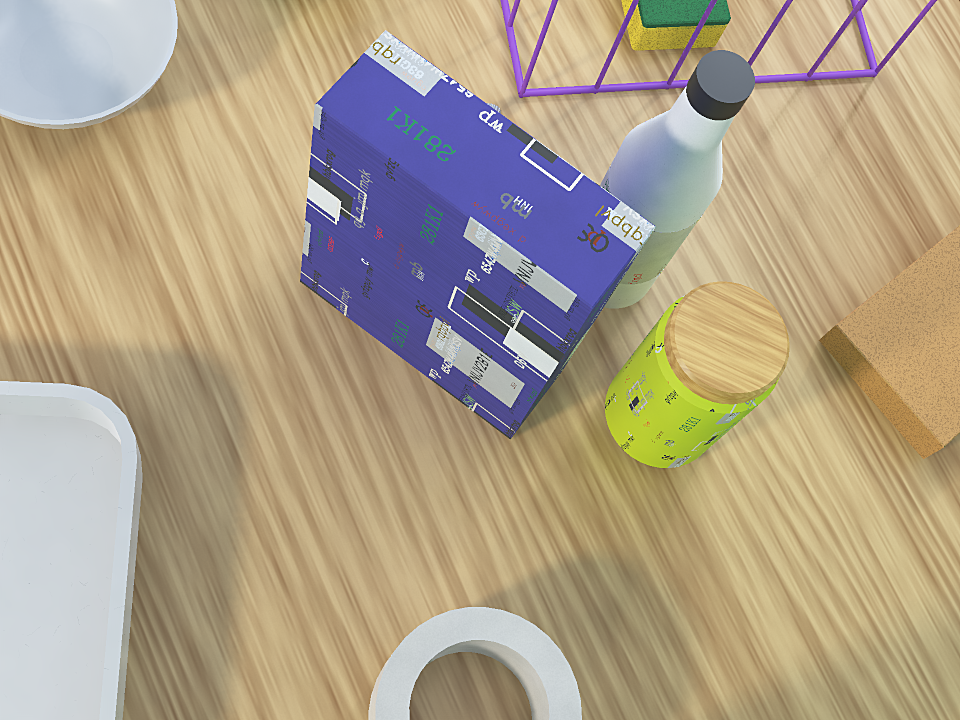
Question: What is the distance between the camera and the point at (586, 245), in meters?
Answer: 0.630 m

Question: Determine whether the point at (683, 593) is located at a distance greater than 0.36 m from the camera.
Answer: yep

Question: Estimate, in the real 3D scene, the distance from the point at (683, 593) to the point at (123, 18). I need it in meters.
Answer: 0.509 m

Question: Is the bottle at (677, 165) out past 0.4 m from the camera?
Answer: yep

